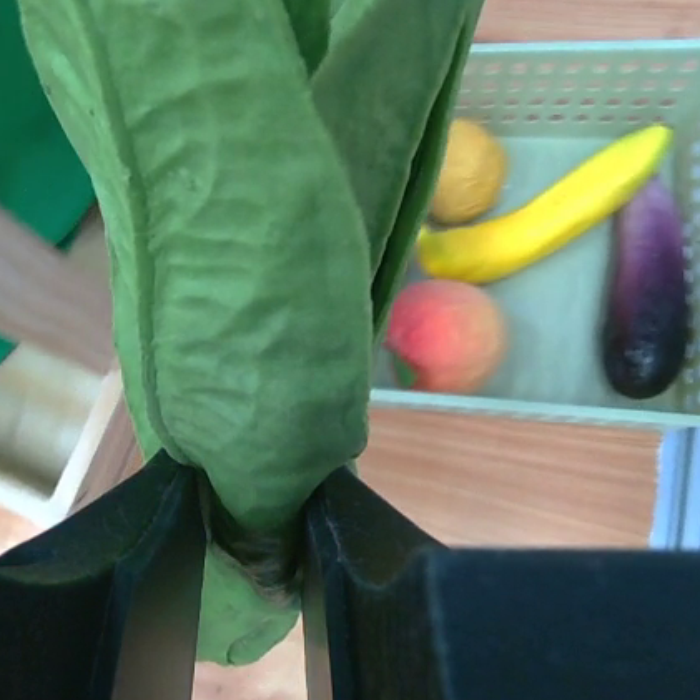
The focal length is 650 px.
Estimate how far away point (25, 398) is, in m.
0.457
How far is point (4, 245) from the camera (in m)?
0.279
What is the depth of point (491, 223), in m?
0.396
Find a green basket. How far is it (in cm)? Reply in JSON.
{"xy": [556, 102], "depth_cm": 40.0}
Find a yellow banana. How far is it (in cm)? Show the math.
Position in the image: (492, 248)
Edges: (424, 269), (659, 164)
Span in pixels = sqrt((659 - 424)^2 + (269 - 164)^2) = 257 px
Real span ≈ 15.3 cm
Distance = focal length * real span / span in pixels = 650 * 15.3 / 257 = 38.7 cm
